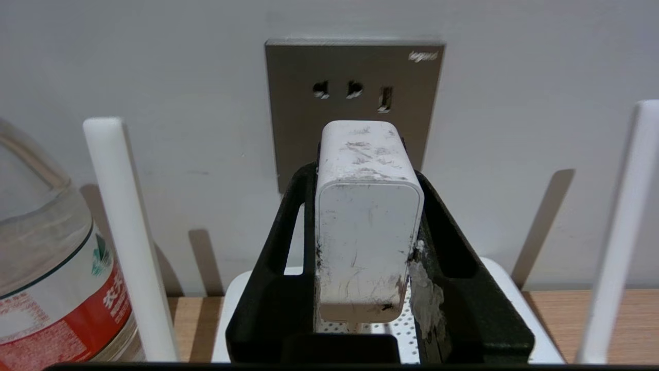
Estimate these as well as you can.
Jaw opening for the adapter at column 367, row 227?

3.0 cm

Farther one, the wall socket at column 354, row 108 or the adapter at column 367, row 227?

The wall socket

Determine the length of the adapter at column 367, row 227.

6.9 cm

